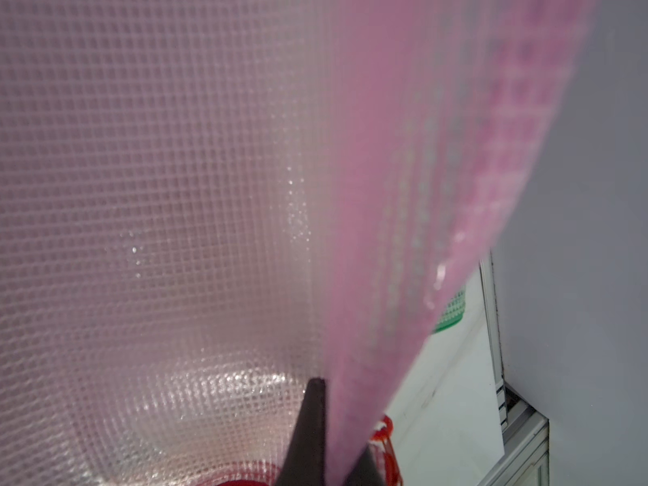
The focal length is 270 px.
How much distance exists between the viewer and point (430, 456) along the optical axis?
0.245m

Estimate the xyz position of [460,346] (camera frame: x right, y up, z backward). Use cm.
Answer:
(11.1, -7.8, -22.2)

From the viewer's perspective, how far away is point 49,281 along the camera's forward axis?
3.15 inches

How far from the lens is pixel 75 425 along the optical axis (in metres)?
0.092

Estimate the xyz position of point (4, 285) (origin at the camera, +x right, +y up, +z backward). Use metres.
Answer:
(-0.089, -0.011, -0.076)

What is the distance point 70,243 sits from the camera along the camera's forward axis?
0.079 metres

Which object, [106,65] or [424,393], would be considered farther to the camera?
[424,393]

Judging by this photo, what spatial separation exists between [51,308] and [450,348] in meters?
0.234

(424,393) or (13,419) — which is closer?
(13,419)

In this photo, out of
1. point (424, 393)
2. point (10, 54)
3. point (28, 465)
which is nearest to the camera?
point (10, 54)

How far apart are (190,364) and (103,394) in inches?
1.07

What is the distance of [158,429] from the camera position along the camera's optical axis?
0.104m

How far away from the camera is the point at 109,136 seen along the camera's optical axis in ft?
0.249

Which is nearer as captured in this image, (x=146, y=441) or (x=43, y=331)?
(x=43, y=331)

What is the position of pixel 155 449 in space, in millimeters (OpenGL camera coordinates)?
(-65, -74, -105)

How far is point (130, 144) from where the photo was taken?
0.077 m

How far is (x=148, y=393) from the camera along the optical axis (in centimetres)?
9.9

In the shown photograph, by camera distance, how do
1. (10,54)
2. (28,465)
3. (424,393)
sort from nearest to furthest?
(10,54), (28,465), (424,393)

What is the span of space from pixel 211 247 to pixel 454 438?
0.934 feet

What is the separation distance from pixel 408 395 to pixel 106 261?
0.206 meters

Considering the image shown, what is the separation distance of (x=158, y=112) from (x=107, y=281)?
0.050 metres

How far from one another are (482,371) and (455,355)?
50 mm

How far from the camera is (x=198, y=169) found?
0.083 meters
